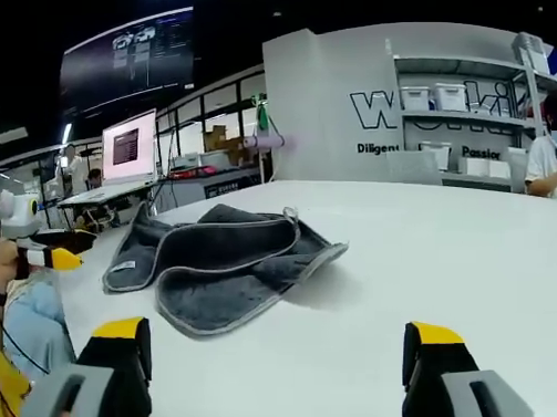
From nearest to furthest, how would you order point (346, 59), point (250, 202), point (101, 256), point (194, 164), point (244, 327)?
1. point (244, 327)
2. point (101, 256)
3. point (250, 202)
4. point (346, 59)
5. point (194, 164)

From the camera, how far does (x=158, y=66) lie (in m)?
0.603

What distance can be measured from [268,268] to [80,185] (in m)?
4.793

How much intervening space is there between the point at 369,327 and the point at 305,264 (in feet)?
0.323

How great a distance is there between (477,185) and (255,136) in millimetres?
2236

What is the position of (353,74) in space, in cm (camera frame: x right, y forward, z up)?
(87.4, 230.1, 156.2)

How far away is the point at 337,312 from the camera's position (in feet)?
0.746

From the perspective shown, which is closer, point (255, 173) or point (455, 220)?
point (455, 220)

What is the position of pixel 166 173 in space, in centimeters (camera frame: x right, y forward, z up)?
(-148.3, 283.3, 47.3)

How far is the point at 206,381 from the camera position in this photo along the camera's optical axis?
146 millimetres

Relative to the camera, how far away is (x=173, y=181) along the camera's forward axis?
2444 mm

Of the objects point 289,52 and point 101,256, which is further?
point 289,52

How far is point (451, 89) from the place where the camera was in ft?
4.481

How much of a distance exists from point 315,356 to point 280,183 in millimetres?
1090

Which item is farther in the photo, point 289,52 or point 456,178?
point 289,52

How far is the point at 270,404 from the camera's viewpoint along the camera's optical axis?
4.92 inches

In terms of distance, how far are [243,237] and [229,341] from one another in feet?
0.510

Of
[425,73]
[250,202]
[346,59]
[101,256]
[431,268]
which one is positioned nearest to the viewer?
[431,268]

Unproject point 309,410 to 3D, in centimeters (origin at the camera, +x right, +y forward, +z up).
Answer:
(2.2, 11.7, -14.1)

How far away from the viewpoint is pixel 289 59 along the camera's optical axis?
2440mm

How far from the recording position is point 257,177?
2862 mm

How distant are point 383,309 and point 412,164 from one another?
1.471 meters

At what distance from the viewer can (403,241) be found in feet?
1.262
